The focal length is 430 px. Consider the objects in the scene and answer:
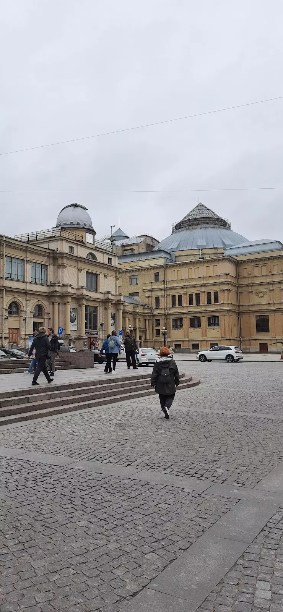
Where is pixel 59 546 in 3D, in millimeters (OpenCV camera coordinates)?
(-717, 2093, 3771)

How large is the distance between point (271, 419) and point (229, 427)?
1.38m

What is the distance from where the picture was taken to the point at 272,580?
323 cm

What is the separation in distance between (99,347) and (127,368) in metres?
32.0

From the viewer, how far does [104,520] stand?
4293 mm

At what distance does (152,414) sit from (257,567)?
23.4 feet

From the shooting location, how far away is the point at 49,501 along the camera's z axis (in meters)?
4.82

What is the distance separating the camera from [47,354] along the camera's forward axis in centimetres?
1257

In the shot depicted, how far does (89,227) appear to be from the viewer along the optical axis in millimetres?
57812

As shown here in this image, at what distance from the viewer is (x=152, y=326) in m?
68.7

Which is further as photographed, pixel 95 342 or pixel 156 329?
pixel 156 329

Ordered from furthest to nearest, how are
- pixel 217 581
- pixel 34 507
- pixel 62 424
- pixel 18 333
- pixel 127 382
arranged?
pixel 18 333 → pixel 127 382 → pixel 62 424 → pixel 34 507 → pixel 217 581

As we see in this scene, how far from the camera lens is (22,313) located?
1805 inches

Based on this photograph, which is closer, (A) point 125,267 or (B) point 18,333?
(B) point 18,333

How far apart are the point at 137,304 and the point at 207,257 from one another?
1413cm

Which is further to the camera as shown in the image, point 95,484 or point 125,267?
point 125,267

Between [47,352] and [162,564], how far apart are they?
984 cm

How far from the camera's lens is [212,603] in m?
2.95

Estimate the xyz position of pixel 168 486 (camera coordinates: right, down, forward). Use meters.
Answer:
(0.33, 2.18, 5.24)

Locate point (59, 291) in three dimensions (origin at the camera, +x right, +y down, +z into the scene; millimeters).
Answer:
(-9442, -1659, 50156)

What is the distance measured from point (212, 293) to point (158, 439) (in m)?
56.9

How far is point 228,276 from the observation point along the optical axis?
203 ft

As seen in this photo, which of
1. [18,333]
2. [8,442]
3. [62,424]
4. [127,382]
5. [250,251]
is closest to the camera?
[8,442]
